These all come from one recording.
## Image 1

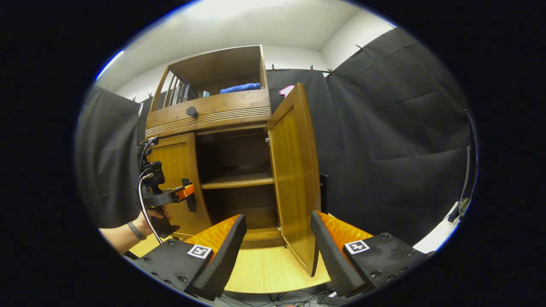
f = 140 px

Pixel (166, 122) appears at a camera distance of 36.1 centimetres.
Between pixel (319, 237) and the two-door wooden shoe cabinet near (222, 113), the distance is 43.5 centimetres.
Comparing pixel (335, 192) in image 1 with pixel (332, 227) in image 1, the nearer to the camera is pixel (332, 227) in image 1.
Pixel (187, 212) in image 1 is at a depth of 37.4 centimetres.
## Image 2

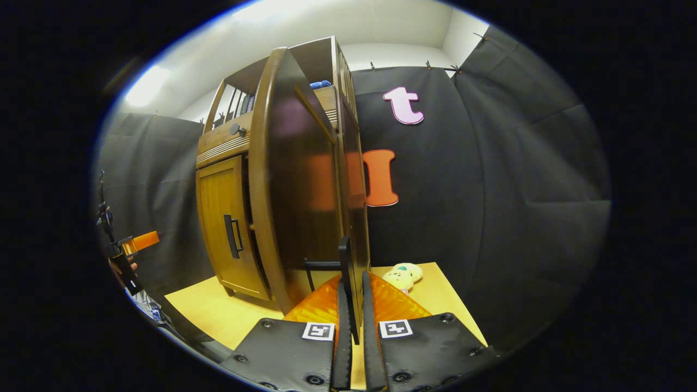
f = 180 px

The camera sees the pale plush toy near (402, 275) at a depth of 29.9 centimetres.
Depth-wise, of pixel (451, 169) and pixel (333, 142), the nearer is pixel (333, 142).
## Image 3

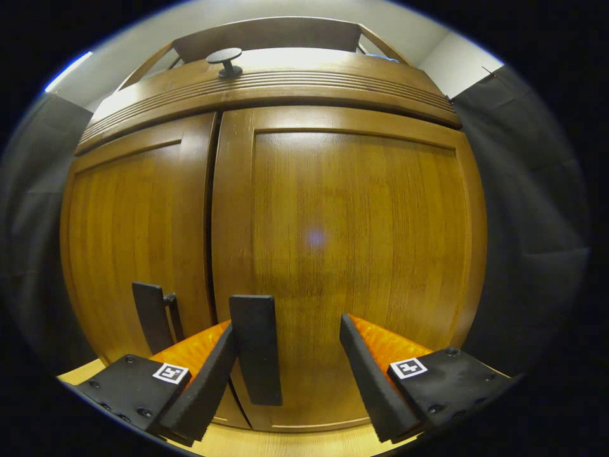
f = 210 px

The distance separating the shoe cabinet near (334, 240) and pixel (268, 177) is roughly 7.1 centimetres.
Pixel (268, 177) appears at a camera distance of 14.4 centimetres.
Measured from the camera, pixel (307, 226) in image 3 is 14.4 centimetres away.
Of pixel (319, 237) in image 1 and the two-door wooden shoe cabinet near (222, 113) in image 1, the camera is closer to pixel (319, 237) in image 1.
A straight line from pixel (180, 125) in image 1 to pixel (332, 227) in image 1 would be 50.0 centimetres long.
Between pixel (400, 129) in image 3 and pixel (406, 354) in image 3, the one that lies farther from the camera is pixel (400, 129) in image 3.
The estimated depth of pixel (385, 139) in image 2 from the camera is 41.1 centimetres.
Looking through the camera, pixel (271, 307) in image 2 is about 25.2 centimetres away.
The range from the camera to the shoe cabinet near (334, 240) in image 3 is 14.5 centimetres.
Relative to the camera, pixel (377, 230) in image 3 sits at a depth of 14.7 centimetres.
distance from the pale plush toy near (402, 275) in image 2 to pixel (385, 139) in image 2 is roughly 35.7 centimetres
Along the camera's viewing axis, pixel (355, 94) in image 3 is 15.3 centimetres out.
